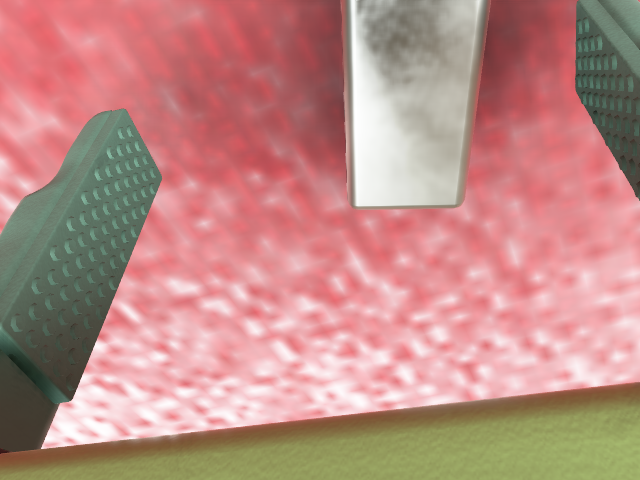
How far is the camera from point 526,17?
152mm

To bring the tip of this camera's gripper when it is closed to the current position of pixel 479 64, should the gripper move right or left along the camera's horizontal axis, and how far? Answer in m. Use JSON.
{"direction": "right", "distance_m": 0.028}

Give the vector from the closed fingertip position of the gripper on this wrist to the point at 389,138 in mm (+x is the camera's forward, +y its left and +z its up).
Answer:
(-4, -10, -10)

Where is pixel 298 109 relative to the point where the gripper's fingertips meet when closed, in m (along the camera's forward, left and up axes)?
(0.030, 0.012, 0.004)

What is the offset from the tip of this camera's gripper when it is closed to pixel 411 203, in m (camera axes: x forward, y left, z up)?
(0.008, -0.017, -0.024)

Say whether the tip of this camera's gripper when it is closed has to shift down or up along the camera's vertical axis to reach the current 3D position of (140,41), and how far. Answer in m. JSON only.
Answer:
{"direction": "up", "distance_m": 0.020}

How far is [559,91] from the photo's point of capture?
16.5cm

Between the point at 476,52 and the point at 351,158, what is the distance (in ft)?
0.121

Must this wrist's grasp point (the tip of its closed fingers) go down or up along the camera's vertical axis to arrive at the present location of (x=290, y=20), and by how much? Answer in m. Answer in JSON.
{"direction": "up", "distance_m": 0.024}

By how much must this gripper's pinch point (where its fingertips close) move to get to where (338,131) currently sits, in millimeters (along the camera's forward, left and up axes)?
(34, 0, -1)

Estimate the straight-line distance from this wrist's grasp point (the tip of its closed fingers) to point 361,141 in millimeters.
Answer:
12

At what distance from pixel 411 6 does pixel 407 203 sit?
0.049m

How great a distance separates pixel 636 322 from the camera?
22.6 cm

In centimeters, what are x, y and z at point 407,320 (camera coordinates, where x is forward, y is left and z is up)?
(23.1, -3.4, -3.1)

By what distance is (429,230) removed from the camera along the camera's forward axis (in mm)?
200

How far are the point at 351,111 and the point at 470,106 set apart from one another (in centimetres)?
2.6

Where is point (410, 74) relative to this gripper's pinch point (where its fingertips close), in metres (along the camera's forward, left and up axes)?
(-0.015, -0.014, 0.002)

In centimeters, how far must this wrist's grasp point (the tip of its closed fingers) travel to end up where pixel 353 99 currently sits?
1.1

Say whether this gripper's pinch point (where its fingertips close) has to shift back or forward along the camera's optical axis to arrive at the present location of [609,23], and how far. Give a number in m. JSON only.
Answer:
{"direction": "back", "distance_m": 0.029}

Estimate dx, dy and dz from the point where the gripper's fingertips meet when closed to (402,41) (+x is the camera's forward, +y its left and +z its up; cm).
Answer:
(-2.0, -1.1, 0.7)
